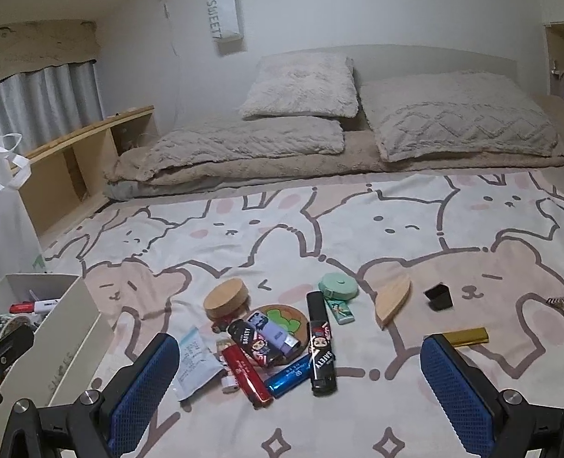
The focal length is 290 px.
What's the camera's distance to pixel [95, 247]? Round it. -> About 0.63 meters
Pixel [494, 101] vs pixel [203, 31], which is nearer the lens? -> Pixel [494, 101]
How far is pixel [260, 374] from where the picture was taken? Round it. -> About 0.27 meters
